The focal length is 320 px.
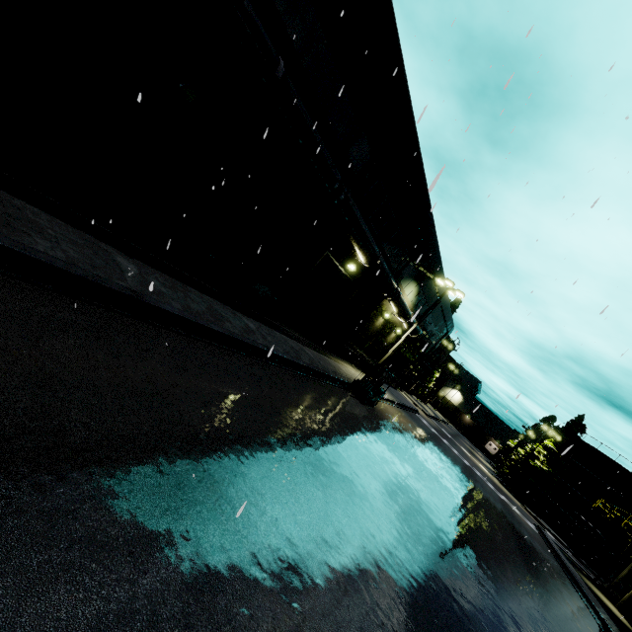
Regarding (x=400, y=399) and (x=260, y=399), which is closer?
(x=260, y=399)

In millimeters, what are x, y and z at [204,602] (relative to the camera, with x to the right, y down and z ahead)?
(-1042, 2692, 2965)

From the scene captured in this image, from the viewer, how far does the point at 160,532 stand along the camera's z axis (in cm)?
320

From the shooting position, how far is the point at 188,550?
10.7 feet

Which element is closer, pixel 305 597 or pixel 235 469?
pixel 305 597

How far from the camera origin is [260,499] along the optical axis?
4.72 metres

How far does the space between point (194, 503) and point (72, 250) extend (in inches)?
213

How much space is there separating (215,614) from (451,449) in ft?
116

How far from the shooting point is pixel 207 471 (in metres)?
4.39

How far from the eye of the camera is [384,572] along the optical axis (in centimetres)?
555

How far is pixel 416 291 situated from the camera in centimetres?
2650

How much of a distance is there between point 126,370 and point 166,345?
5.27ft

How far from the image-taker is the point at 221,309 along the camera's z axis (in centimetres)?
1068

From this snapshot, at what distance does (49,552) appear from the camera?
2.44 meters

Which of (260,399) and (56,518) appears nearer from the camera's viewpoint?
(56,518)

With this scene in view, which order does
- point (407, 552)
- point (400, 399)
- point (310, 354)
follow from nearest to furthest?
point (407, 552) < point (310, 354) < point (400, 399)

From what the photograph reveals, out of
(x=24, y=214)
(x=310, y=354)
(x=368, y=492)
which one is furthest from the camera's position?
(x=310, y=354)

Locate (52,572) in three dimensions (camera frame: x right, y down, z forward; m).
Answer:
(-1.96, 1.91, 2.36)

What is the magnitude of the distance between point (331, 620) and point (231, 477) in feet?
6.94

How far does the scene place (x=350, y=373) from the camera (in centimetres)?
2111

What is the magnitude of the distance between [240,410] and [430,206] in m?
17.1

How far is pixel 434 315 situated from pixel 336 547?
30.6m

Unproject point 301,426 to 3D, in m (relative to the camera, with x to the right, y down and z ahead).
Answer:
(-0.37, 2.87, 8.23)
